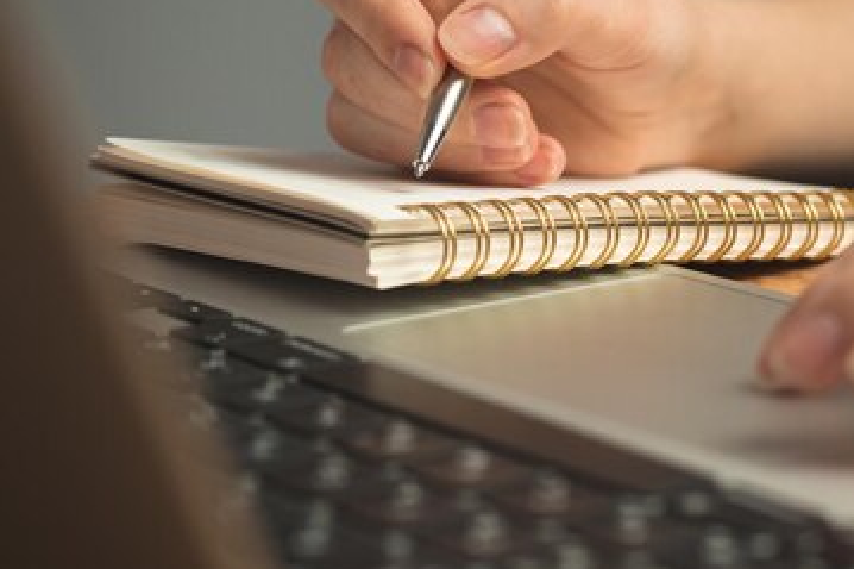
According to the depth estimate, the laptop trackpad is 641 mm from the camera.
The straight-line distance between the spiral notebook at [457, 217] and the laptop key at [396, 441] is 146 mm.
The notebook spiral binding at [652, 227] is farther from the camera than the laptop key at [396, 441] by 182 mm.
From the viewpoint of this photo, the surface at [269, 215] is 734 mm away.
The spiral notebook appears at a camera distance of 718 mm.
